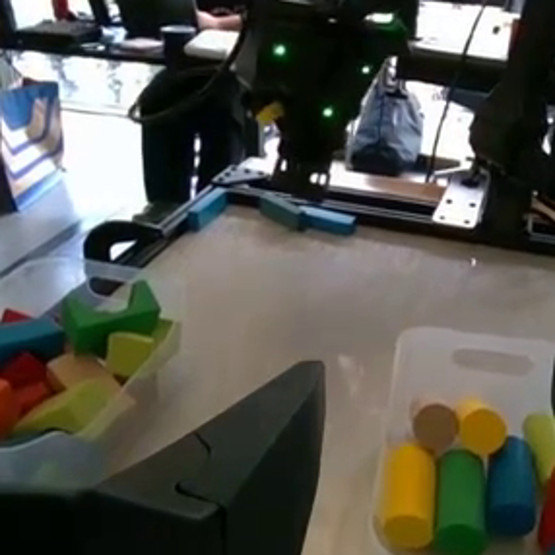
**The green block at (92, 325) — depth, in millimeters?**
428

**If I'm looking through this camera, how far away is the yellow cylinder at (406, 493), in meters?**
0.374

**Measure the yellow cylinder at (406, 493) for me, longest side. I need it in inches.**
2.5

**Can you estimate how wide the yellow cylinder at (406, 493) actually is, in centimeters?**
3.1

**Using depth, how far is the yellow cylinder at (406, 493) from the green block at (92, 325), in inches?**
9.3

